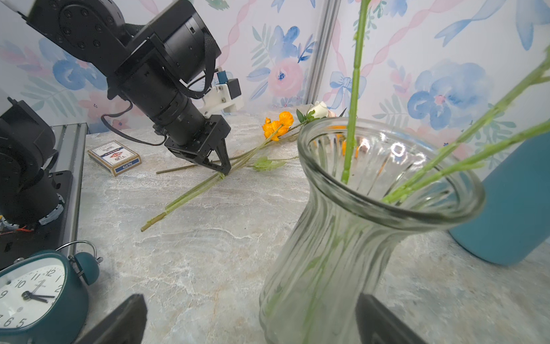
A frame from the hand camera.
> Tell me how far into the scene the point at x=55, y=73 sits, measured from the camera. In meters, please.
0.453 meters
> how far is it the point at x=100, y=26 to the point at x=59, y=170
In meters, please.
0.328 meters
> Of the point at x=404, y=25 and the point at x=220, y=195, which has the smaller depth?
The point at x=220, y=195
> What's the distance to the point at x=100, y=26 from the camera position (meters)?
0.206 meters
> In the actual world, the point at x=404, y=25 is how far from the point at x=55, y=73 (meters)?
0.823 meters
> Work out how far the point at x=278, y=296 is from the camera's viewpoint. In meters, please.
0.201 meters
> Which object, the point at x=59, y=170 or the point at x=393, y=336, has more distance to the camera?
The point at x=59, y=170
> If I drew a straight line from the point at x=393, y=336 to the point at x=220, y=195, how long would it be (meters)?
0.361 meters
